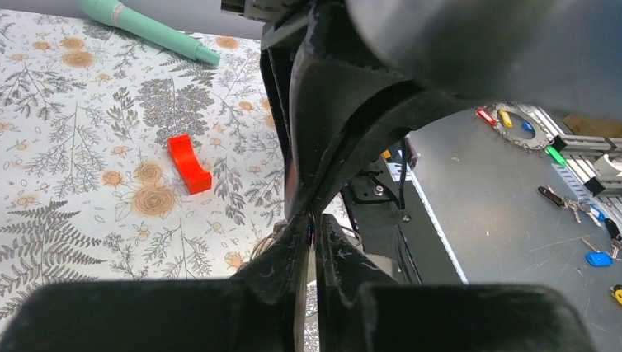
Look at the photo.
Can you tell how far the surface at <621, 269> is from the camera (inches)? No need to be exact. Just the number.
21
If you stretched a string from the surface at <110, 98> straight to the surface at <213, 269>, how long would it be (inches)? No need to be exact. Just the number.
11
Tell me the distance from the viewpoint to the surface at <197, 9>. Give it in inches. No need to be exact. Just the number.
25
Report the depth value at the surface at <110, 98>. Give it in inches. No need to be exact. Just the number.
19
Find the depth of the surface at <603, 189>. Give it in inches. No need to be exact. Just the number.
25
Quick one: depth of the surface at <303, 73> (inches)? No need to be exact. Just the number.
3
